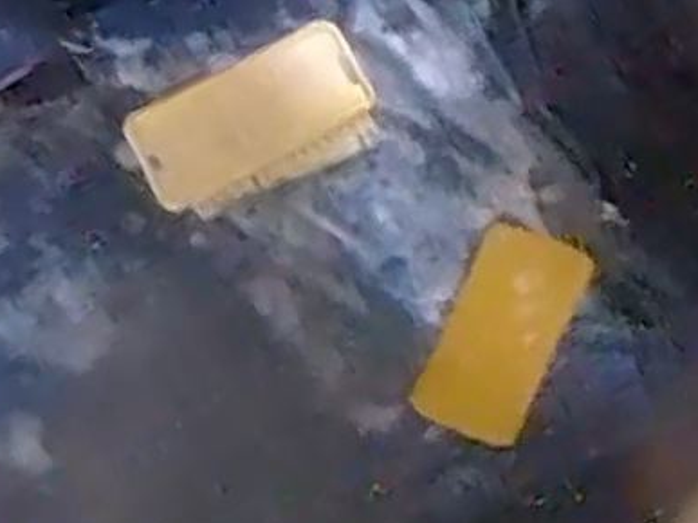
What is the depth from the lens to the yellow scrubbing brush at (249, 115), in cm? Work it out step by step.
Edge pixels: (146, 180), (363, 70)
Real span parallel to the image plane ≈ 11.6 cm
Apparent span = √((363 - 146)² + (180 - 70)²) = 243 px
Focal length ≈ 1190 px
Distance = focal length · real span / apparent span = 1190 · 11.6 / 243 = 56.8 cm
